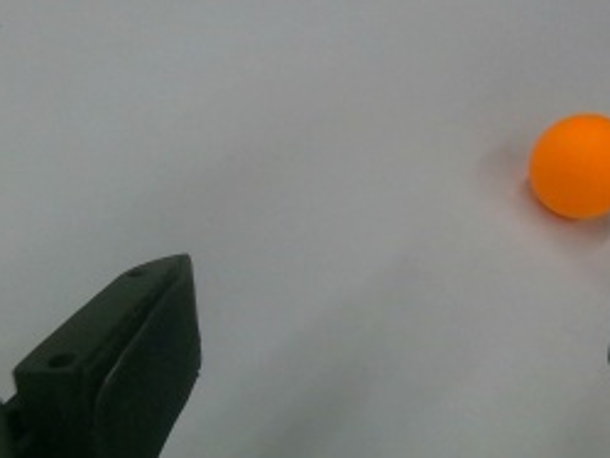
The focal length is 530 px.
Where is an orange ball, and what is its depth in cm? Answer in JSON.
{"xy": [584, 160], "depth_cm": 19.1}
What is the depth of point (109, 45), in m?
0.238
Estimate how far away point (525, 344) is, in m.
0.179
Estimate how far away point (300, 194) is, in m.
0.203
